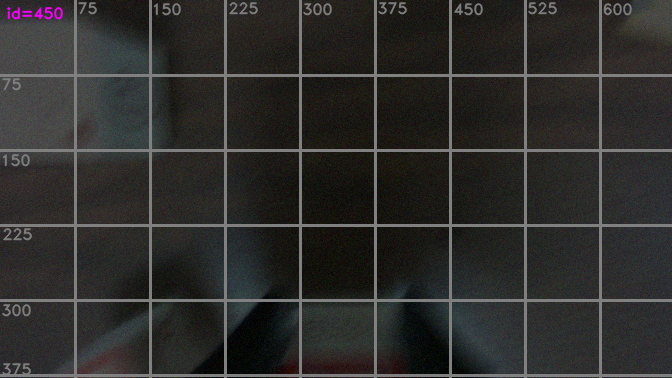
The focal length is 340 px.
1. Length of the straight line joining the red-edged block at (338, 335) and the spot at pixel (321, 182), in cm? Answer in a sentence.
From the red-edged block at (338, 335) to the spot at pixel (321, 182) it is 4.4 cm.
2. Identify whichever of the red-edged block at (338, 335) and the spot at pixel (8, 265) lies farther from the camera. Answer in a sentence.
Seen from the camera, of the red-edged block at (338, 335) and the spot at pixel (8, 265) the further one is the spot at pixel (8, 265).
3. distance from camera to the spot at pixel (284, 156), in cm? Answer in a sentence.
From the viewpoint of this photo, the spot at pixel (284, 156) is 10.5 cm away.
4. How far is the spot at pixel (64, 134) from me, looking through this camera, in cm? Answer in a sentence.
The photo places the spot at pixel (64, 134) at a depth of 7.6 cm.
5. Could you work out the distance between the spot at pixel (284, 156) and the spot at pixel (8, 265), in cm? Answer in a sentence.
The distance from the spot at pixel (284, 156) to the spot at pixel (8, 265) is 10.1 cm.
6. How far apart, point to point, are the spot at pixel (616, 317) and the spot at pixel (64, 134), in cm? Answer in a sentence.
The straight-line distance between the spot at pixel (616, 317) and the spot at pixel (64, 134) is 16.3 cm.
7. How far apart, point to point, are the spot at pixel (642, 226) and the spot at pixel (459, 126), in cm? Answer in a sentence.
The segment joining the spot at pixel (642, 226) and the spot at pixel (459, 126) has a length of 6.4 cm.
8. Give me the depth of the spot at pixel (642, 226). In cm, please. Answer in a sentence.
The spot at pixel (642, 226) appears at a camera distance of 10.3 cm.
